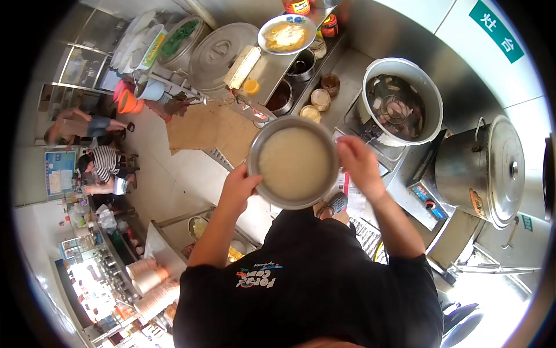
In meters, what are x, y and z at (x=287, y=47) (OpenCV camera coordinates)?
(0.012, -0.360, 0.396)

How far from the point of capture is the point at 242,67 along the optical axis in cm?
40.0

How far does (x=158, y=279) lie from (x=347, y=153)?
4.074 feet

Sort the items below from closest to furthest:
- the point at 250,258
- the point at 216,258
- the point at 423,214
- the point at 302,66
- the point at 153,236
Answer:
1. the point at 250,258
2. the point at 216,258
3. the point at 302,66
4. the point at 423,214
5. the point at 153,236

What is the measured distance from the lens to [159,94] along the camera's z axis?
5.422 ft

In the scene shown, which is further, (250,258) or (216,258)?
(216,258)

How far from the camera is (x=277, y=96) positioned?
654 millimetres

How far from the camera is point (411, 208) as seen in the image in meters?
0.753

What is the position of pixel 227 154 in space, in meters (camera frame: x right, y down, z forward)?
(-0.489, -0.211, 1.498)

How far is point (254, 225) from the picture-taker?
4.869 ft

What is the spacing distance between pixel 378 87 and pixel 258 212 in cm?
127.0

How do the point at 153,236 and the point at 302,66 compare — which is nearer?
the point at 302,66

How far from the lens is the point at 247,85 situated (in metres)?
0.435

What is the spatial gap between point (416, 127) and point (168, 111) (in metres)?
2.195

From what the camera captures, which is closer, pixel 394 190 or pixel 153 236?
pixel 394 190

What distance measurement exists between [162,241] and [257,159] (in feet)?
3.004

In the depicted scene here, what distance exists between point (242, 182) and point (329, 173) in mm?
191

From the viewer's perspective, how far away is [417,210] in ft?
2.434

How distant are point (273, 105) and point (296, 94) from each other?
0.337ft

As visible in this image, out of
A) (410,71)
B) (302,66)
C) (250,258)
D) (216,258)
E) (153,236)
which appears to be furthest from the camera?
(153,236)

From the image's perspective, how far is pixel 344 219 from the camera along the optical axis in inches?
49.67

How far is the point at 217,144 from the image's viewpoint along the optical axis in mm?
1522

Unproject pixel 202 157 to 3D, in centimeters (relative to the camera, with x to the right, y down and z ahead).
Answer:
(-76.7, -20.5, 156.5)
